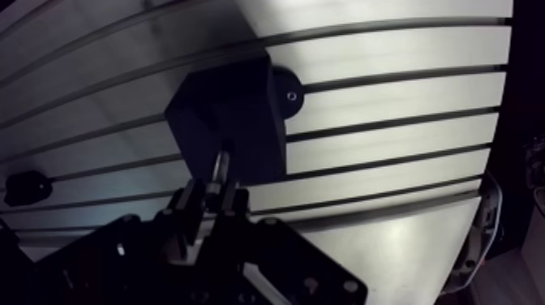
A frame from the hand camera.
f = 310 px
Seen from the camera, the surface at column 471, row 13 lies at a depth of 0.211 m.
The z-distance from the camera to the surface at column 32, row 69 is 0.252 m.
The estimated distance from the rounded ear @ column 289, row 96 to the surface at column 469, row 131 is 0.207 m.
The rounded ear @ column 289, row 96 lies at roughly 0.261 m from the camera.
When the surface at column 488, row 92 and the surface at column 471, row 211 are compared by distance to the camera, the closer is the surface at column 488, row 92.
Looking at the surface at column 469, row 131 and the surface at column 353, row 20, what sits nearer the lens is the surface at column 353, row 20.
